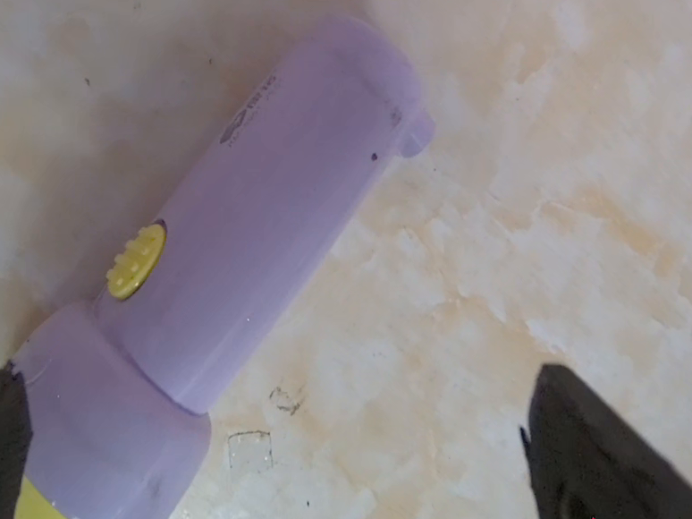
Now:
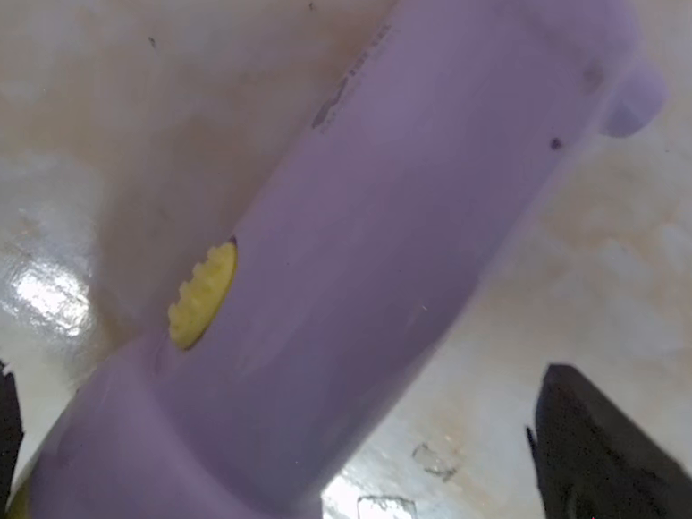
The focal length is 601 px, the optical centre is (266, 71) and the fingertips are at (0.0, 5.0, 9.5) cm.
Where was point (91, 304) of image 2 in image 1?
[19, 294]
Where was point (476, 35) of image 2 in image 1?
[330, 89]
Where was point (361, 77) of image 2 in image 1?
[257, 110]
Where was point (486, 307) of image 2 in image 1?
[323, 280]
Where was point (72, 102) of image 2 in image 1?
[17, 128]
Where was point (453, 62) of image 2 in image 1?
[316, 105]
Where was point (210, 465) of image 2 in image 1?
[153, 378]
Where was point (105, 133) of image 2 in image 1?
[42, 155]
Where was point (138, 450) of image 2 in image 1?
[95, 368]
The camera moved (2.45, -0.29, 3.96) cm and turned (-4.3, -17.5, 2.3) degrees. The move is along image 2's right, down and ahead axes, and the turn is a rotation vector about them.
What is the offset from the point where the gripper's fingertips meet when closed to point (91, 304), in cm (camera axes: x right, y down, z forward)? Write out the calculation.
Same point in image 1: (19, 294)
Lens distortion: small
Corrected for the turn = (19, 294) rotated by (4.3, 17.5, -2.3) degrees = (226, 236)
Shift in x = 226 - 91 = 135 px
Pixels from centre = 226 - 266 = -40 px
Depth = (focal length * move right - pixels from centre * move ahead) / shift = (601 * 2.45 - (-40) * 3.96) / 135 = (1472.45 - (-158.4)) / 135 = 1630.85 / 135 = 12.1 cm
Right of the camera ≈ -3.5 cm
Down from the camera ≈ 4.4 cm
From the fingertips = (right, down, depth) - fingertips = (-3.5, 4.4, 12.1) - (0.0, 5.0, 9.5) = (-3.5, -0.6, 2.6) cm
Between the fingers? no
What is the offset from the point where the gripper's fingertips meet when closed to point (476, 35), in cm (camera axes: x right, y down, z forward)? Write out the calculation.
Same point in image 1: (330, 89)
Lens distortion: small
Corrected for the turn = (330, 89) rotated by (4.3, 17.5, -2.3) degrees = (528, 36)
Shift in x = 528 - 476 = 52 px
Pixels from centre = 528 - 266 = 262 px
Depth = (focal length * move right - pixels from centre * move ahead) / shift = (601 * 2.45 - 262 * 3.96) / 52 = (1472.45 - 1037.52) / 52 = 434.93 / 52 = 8.4 cm
Right of the camera = (x - centre x) * depth / focal length = (476 - 266) * 8.4 / 601 = 2.9 cm
Down from the camera = (y - centre y) * depth / focal length = (35 - 71) * 8.4 / 601 = -0.5 cm
From the fingertips = (right, down, depth) - fingertips = (2.9, -0.5, 8.4) - (0.0, 5.0, 9.5) = (2.9, -5.5, -1.1) cm
Between the fingers? no
